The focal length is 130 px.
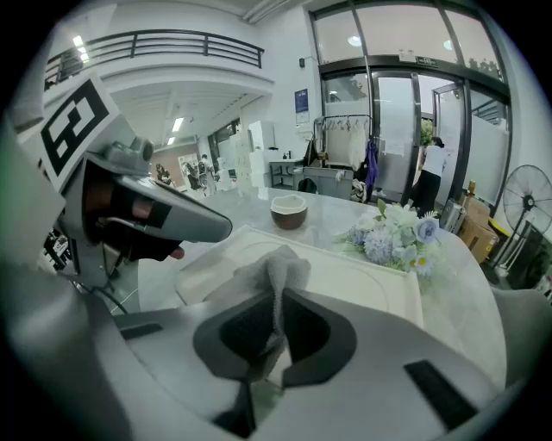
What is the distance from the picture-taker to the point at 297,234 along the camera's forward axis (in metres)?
0.320

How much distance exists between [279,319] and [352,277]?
86 mm

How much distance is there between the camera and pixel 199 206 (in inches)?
4.04

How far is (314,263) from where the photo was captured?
0.480 feet

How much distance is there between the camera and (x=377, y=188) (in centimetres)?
203.6

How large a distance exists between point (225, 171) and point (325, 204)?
439.0 centimetres

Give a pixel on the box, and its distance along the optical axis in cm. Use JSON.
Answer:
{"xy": [354, 280], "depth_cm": 12.1}

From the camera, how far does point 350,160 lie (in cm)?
195.1

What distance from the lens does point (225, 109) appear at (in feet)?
9.965

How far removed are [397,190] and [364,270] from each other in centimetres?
269.1

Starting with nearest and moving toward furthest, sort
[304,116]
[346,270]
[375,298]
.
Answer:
[375,298] → [346,270] → [304,116]

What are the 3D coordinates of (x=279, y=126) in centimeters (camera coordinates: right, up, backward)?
(0.2, 214.0, -246.0)

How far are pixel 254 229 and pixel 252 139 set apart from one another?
326.3 centimetres

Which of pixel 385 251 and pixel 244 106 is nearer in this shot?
pixel 385 251

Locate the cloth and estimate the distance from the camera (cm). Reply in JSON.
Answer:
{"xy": [272, 271], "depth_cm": 10.4}

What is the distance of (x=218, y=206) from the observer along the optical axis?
0.549m

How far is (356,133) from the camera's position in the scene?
5.437 ft

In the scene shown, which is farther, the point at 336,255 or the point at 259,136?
the point at 259,136

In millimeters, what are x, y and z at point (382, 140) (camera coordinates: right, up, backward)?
(1752, 1405, -1630)
